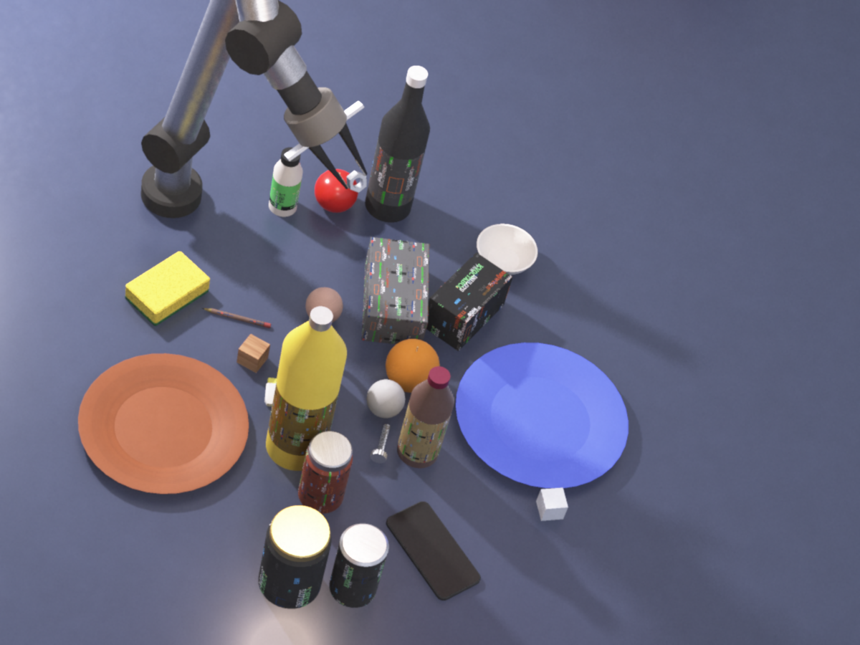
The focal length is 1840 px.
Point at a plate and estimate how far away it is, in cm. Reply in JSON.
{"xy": [542, 415], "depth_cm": 277.5}
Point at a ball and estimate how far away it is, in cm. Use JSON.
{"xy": [325, 300], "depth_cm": 277.5}
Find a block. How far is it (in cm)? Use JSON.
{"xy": [552, 504], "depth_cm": 264.6}
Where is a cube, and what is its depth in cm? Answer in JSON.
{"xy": [253, 353], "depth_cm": 271.8}
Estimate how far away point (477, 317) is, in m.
2.804
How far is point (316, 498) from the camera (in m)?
2.575
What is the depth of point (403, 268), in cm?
282.7
